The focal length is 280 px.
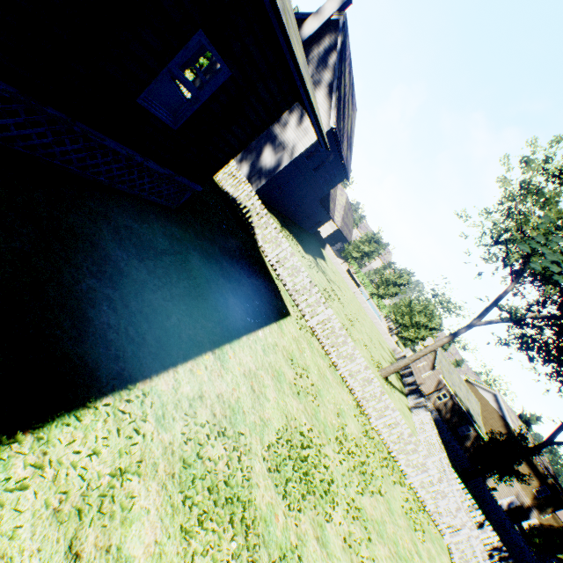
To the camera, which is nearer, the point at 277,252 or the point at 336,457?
the point at 336,457

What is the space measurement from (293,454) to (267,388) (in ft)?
4.93

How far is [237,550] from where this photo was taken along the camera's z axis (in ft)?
12.7

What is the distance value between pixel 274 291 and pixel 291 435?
5941mm

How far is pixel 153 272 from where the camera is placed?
5828mm

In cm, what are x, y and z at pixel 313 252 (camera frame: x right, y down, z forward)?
(332, -296, 2914)

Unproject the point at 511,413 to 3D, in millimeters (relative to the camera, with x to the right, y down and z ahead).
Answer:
(34296, 19738, 41969)

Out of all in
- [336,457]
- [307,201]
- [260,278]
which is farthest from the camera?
[307,201]

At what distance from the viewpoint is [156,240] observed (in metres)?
6.61

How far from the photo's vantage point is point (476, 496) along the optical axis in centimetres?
2484

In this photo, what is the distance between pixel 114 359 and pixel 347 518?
6340 mm

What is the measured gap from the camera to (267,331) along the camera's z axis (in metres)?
8.73

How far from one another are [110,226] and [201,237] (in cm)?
332

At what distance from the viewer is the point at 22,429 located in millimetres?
2771

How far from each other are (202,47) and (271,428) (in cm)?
1009

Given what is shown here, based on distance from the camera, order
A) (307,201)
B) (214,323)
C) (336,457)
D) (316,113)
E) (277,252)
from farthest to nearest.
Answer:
(307,201) > (277,252) > (336,457) > (214,323) > (316,113)

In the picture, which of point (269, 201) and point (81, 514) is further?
point (269, 201)

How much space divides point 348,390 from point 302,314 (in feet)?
12.5

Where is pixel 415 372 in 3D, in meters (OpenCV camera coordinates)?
(21.42, 14.53, 44.94)

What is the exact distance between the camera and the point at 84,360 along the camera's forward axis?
12.0ft

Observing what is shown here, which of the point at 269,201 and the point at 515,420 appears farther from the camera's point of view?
the point at 515,420

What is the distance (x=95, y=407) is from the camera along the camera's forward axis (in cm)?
343

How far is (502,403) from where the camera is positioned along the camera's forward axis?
41.6 m
